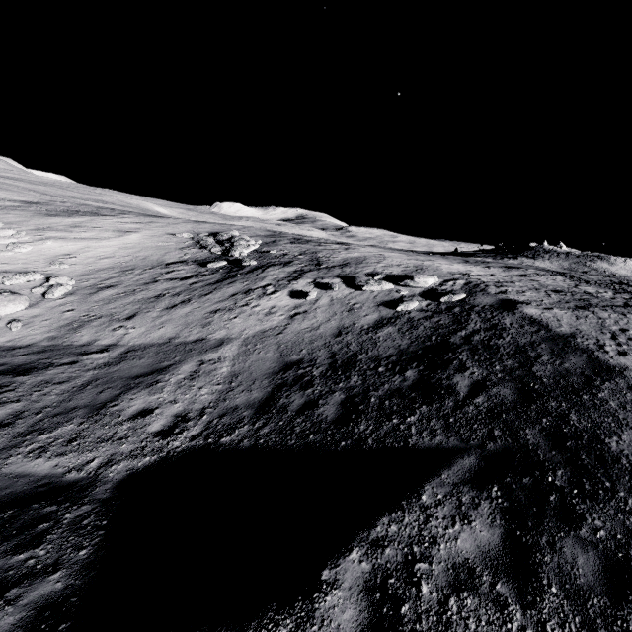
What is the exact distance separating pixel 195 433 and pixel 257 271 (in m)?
10.6

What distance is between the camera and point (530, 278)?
813 inches

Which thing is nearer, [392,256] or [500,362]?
[500,362]

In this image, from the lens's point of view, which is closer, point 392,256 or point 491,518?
point 491,518

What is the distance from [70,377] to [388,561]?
10063 mm

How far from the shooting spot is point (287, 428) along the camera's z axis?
24.4ft

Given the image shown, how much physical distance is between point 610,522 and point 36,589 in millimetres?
8319

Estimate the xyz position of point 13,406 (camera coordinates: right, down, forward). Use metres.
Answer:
(-7.90, 2.36, 8.25)

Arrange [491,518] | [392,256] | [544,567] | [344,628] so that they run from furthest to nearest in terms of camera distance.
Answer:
[392,256] → [491,518] → [544,567] → [344,628]

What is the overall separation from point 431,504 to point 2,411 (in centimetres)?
1031

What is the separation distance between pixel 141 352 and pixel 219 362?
3.20m

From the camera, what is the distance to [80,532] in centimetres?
519

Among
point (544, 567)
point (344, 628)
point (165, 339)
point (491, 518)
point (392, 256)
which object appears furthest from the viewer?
point (392, 256)

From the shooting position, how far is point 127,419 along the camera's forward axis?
7.87 metres

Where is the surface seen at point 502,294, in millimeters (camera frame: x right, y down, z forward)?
(7925, -904, 13453)

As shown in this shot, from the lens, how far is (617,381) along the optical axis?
746cm

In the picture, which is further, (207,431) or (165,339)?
(165,339)

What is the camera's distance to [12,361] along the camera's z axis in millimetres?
10398

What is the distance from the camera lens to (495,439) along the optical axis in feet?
21.2

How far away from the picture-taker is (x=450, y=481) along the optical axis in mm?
5609

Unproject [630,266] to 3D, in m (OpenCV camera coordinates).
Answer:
(56.17, -8.91, 56.44)

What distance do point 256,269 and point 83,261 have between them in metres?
10.6

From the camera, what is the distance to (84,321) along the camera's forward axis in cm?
1316
